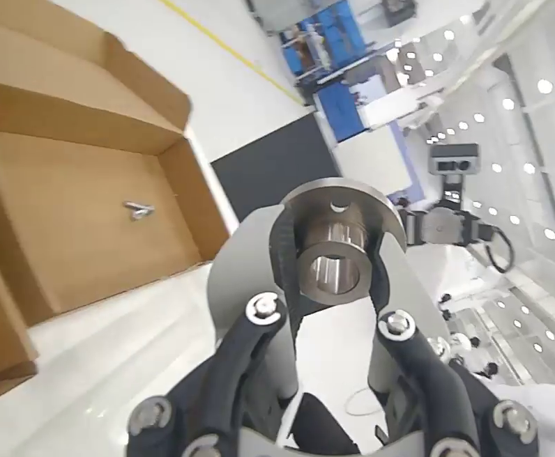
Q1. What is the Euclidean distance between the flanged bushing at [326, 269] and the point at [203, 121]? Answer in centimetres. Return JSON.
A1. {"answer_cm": 264.2}

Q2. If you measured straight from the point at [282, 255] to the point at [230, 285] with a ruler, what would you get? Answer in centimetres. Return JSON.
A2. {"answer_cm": 2.1}

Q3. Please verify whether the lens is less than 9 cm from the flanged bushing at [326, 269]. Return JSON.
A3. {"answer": false}

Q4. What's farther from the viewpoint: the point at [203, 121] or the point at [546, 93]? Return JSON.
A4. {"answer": "point at [546, 93]"}

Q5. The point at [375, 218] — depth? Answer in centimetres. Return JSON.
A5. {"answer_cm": 12.0}

